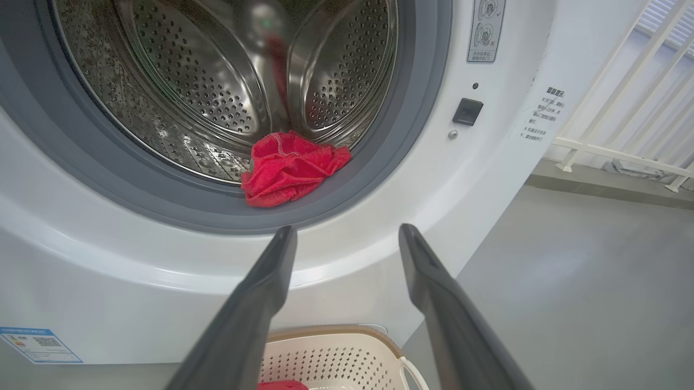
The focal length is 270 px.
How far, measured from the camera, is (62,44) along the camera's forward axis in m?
0.200

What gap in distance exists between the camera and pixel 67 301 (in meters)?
0.261

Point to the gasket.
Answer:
[383, 163]

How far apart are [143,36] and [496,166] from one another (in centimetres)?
55.2

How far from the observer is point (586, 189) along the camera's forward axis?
4.203 feet

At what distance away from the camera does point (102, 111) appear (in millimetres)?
241

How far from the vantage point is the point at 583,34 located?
0.185 metres

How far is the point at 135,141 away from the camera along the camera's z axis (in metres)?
0.266

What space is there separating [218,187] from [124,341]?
249 millimetres

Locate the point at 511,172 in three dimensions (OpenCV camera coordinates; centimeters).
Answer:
(16.0, -1.5, 25.5)

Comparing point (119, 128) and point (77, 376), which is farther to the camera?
point (77, 376)

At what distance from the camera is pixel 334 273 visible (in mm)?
308

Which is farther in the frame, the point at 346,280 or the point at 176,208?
the point at 346,280

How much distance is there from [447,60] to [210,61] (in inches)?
17.30

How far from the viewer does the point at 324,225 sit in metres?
0.283

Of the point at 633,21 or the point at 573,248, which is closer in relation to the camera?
the point at 633,21

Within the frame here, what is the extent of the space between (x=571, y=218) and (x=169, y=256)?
1.345 metres

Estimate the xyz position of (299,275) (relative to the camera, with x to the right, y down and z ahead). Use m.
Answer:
(-0.056, 0.104, 0.311)
